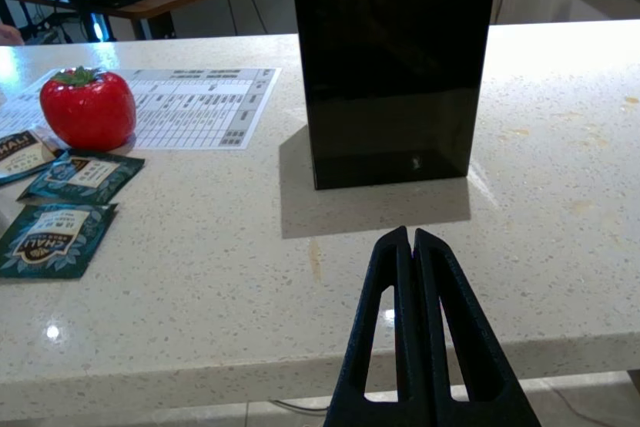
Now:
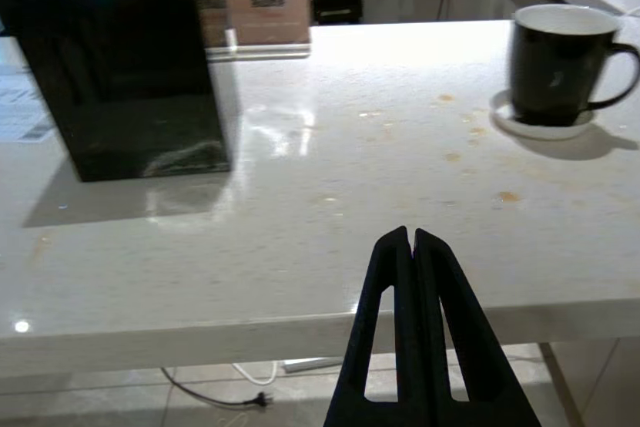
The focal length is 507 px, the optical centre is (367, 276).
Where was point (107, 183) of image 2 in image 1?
[341, 190]
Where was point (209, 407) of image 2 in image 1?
[289, 413]
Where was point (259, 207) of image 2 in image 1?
[519, 215]
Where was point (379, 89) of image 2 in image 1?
[556, 91]
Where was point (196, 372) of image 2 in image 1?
hidden
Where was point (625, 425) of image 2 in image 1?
out of view
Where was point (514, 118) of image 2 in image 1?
out of view
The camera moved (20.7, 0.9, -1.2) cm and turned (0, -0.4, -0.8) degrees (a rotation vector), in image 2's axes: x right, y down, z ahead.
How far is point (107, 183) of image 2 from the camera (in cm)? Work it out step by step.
Match in image 1: (341, 190)
Lens distortion: small
Corrected for the turn = (341, 190) rotated by (0, 0.4, 0.8) degrees = (346, 190)
Shift in x = 346 − 107 = 239 px
Pixels from centre = 346 − 367 = -21 px
Depth = (focal length × move right − pixels from centre × move ahead) ÷ shift = (507 × 20.7 − (-21) × (-1.2)) ÷ 239 = (10494.9 − 25.2) ÷ 239 = 10469.7 ÷ 239 = 43.8 cm
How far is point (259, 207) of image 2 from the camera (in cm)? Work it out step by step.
Match in image 1: (519, 215)
Lens distortion: small
Corrected for the turn = (519, 215) rotated by (0, 0.4, 0.8) degrees = (524, 217)
Shift in x = 524 − 259 = 265 px
Pixels from centre = 524 − 367 = 157 px
Depth = (focal length × move right − pixels from centre × move ahead) ÷ shift = (507 × 20.7 − 157 × (-1.2)) ÷ 265 = (10494.9 − (-188.4)) ÷ 265 = 10683.3 ÷ 265 = 40.3 cm
